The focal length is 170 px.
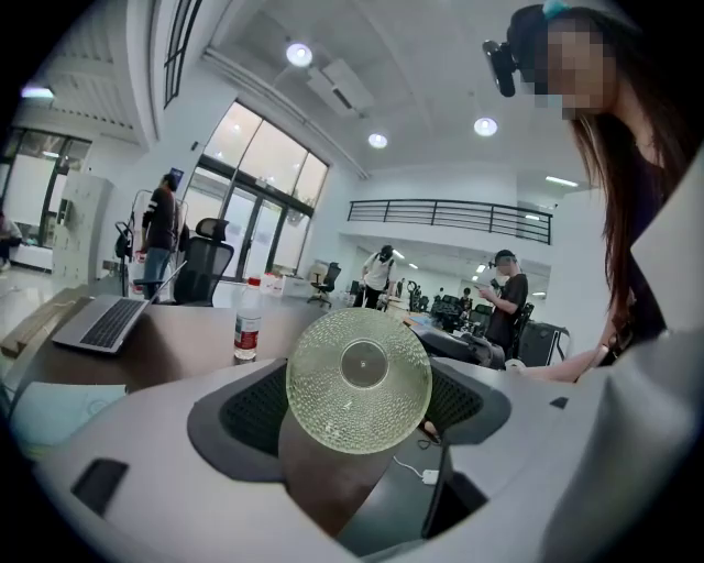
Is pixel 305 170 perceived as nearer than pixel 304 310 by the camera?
No

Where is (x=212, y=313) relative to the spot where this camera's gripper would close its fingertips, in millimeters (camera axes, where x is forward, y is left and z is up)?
(421, 566, -89)

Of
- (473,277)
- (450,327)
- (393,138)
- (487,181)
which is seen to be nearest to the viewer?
(450,327)

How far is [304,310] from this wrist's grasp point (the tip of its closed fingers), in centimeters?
90.2

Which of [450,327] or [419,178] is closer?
[450,327]

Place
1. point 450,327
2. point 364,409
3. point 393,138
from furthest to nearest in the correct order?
point 393,138
point 450,327
point 364,409

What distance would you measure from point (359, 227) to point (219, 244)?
4771 mm

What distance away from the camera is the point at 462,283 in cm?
524.7

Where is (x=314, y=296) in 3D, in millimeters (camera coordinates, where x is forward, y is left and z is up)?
(4626, 1146, -525)

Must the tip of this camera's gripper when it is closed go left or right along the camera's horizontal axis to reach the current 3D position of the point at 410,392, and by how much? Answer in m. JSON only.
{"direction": "right", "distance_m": 0.027}

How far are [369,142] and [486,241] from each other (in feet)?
14.776

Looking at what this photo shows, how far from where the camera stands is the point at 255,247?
3.930m

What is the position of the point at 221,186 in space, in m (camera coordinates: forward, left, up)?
(2.889, 3.013, 2.087)

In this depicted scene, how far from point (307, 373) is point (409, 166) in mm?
6387

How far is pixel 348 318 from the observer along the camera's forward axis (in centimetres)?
10.8

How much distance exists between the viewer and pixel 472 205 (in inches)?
140.36

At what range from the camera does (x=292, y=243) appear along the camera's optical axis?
15.481ft

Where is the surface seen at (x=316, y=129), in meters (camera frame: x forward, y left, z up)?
(3.648, 1.061, 4.162)

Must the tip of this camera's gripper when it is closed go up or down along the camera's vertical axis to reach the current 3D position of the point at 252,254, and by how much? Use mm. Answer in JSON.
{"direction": "up", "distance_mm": 662}

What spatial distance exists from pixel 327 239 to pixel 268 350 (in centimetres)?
517.3

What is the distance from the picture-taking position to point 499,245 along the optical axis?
10.151ft

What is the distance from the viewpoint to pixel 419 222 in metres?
4.345

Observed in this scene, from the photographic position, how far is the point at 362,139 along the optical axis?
14.145 ft

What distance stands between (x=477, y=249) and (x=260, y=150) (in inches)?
232.79

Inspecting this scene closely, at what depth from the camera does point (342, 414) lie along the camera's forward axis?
90mm

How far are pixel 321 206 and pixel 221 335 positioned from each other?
514.6 cm

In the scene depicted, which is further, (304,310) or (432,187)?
(432,187)
